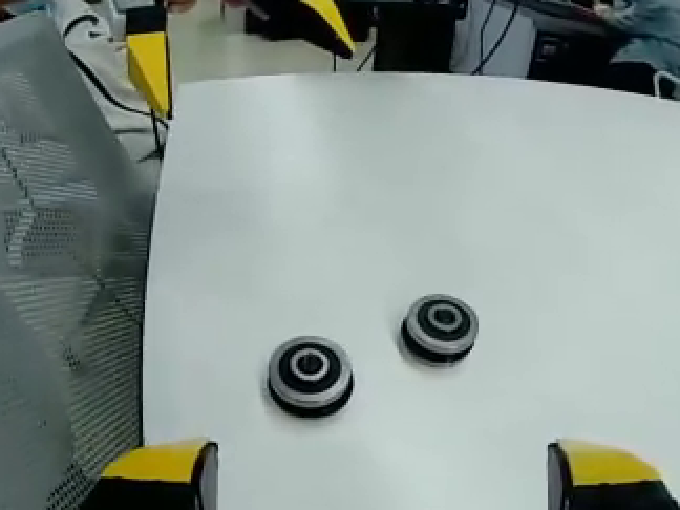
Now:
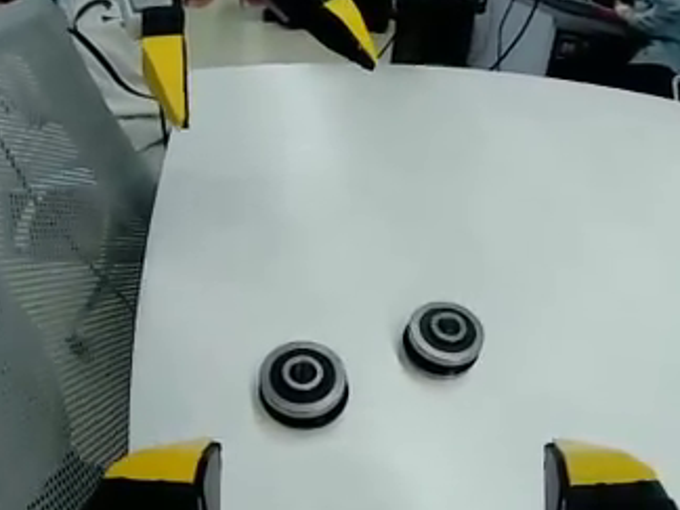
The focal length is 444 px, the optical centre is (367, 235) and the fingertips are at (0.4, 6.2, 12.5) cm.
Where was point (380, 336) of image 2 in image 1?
[380, 328]
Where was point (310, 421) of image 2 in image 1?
[317, 410]
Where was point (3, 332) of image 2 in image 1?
[7, 343]
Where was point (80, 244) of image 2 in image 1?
[80, 255]
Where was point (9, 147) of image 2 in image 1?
[10, 159]
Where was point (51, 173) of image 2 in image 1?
[47, 188]
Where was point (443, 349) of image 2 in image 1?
[441, 338]
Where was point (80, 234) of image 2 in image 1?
[79, 245]
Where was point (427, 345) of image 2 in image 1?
[425, 335]
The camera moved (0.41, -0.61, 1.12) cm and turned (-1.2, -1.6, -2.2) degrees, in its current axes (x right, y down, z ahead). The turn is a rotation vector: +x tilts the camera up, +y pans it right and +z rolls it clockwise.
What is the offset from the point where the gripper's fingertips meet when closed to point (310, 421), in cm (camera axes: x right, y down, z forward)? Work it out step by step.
Match in image 1: (317, 410)
Lens distortion: too large to triangulate
Depth ≈ 19.1 cm
Right of the camera ≈ -2.6 cm
Down from the camera ≈ 8.6 cm
From the fingertips = (right, down, depth) - fingertips = (-2.6, 8.6, 19.1) - (0.4, 6.2, 12.5) = (-3.0, 2.4, 6.6) cm
Between the fingers? no
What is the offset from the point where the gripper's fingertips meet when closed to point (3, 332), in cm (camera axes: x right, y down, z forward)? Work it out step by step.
Match in image 1: (7, 343)
Lens distortion: too large to triangulate
Depth ≈ 17.0 cm
Right of the camera ≈ -19.1 cm
Down from the camera ≈ 5.1 cm
From the fingertips = (right, down, depth) - fingertips = (-19.1, 5.1, 17.0) - (0.4, 6.2, 12.5) = (-19.5, -1.1, 4.5) cm
Between the fingers? no
